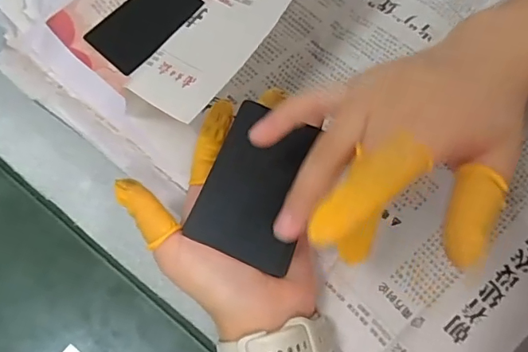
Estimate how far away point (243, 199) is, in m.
0.273
